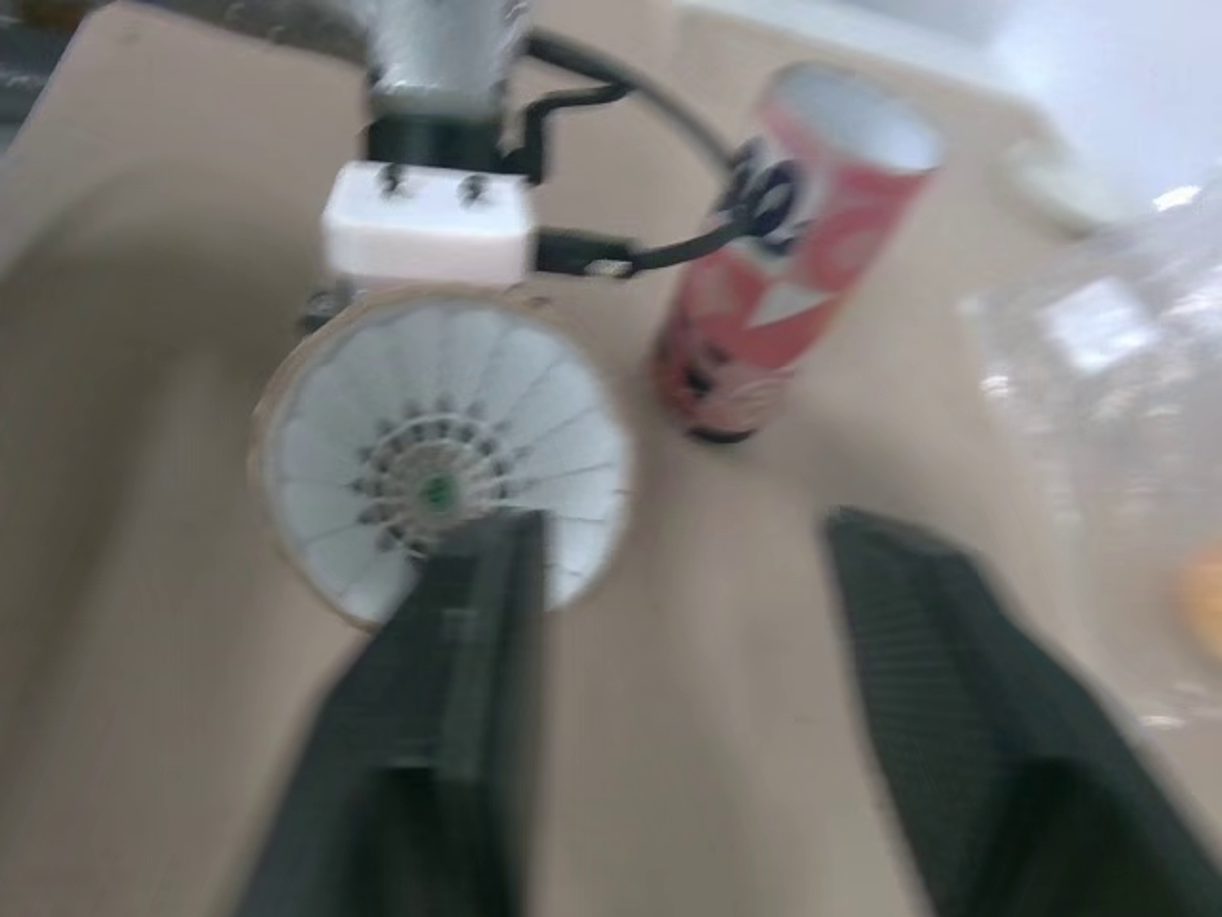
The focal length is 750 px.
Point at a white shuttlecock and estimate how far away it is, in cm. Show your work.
Position in the image: (440, 409)
Edges: (255, 474), (627, 434)
Span in the image = √((627 − 255)² + (474 − 434)²) = 374 px
Physical span ≈ 7.0 cm
Distance = focal length × physical span ÷ span in the image = 750 × 7.0 ÷ 374 = 14.0 cm
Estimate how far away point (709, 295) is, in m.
0.283
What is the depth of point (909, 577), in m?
0.077
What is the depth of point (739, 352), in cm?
29.6
